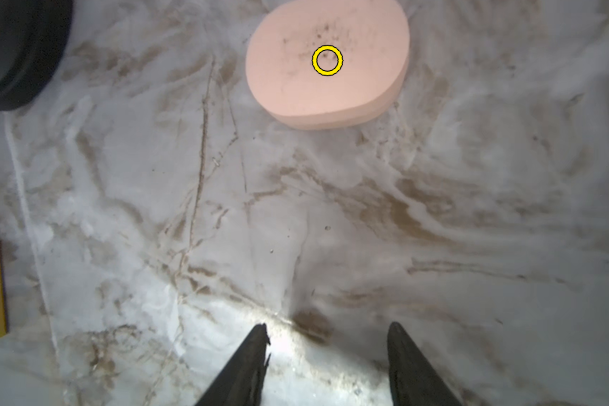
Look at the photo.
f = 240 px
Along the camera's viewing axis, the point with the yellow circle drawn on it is 3.2in out.
